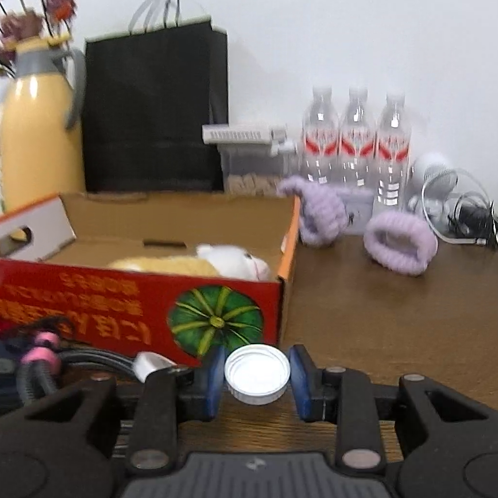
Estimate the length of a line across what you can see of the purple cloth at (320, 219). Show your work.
Physical size ≈ 9.3 cm
Edge pixels: (300, 177), (332, 242)
Size in pixels = √((332 - 300)² + (242 - 177)²) = 72 px
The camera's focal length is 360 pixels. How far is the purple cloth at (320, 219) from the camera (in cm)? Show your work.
Depth = focal length × physical size / size in pixels = 360 × 9.3 / 72 = 46.5 cm
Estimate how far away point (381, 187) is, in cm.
58.1
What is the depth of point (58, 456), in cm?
5.1
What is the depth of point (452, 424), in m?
0.063
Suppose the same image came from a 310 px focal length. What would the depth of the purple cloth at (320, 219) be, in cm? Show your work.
Depth = focal length × physical size / size in pixels = 310 × 9.3 / 72 = 40.0 cm
